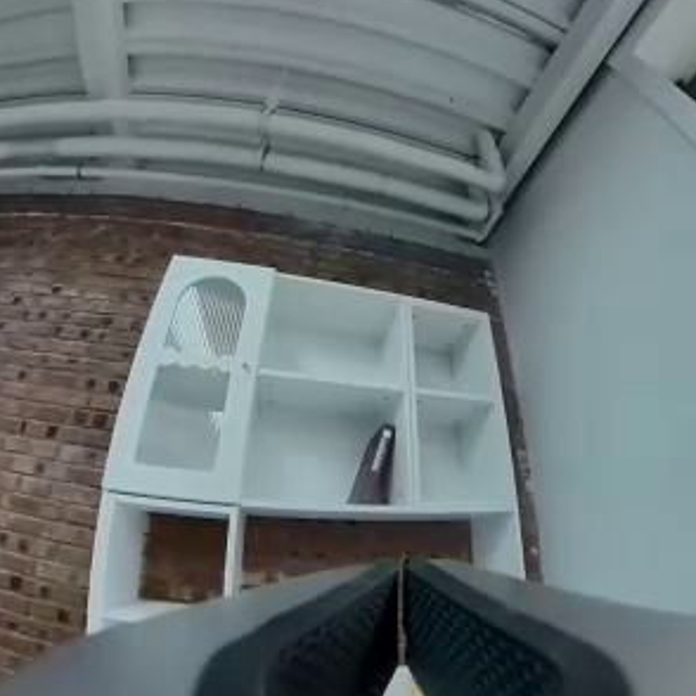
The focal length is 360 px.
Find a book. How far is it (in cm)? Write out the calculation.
Location: (377, 465)
Opposite edges: (368, 506), (381, 424)
Apparent size = √((381 - 368)² + (506 - 424)²) = 83 px
True size ≈ 22.9 cm
Depth = focal length × true size / apparent size = 360 × 22.9 / 83 = 99.3 cm
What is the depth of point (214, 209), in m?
1.441
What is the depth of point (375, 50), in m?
1.202
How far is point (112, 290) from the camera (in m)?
1.126
